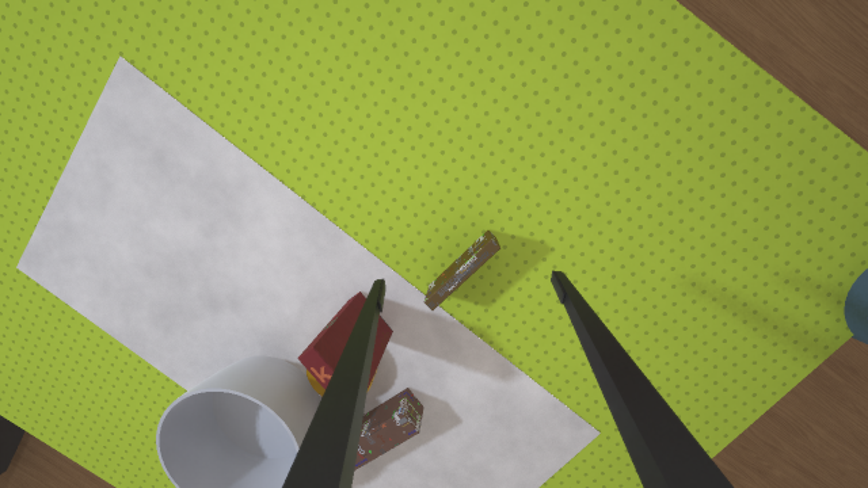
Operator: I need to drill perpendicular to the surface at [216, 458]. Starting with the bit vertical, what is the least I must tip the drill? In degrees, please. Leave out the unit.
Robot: 82
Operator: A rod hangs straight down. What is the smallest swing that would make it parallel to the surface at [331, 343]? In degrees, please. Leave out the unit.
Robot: 0
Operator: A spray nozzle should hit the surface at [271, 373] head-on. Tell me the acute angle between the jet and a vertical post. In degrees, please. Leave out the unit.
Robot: 82
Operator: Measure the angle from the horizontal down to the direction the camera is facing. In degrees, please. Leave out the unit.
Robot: 77
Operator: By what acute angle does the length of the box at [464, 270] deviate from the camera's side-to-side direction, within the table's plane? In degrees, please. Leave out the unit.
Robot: 45
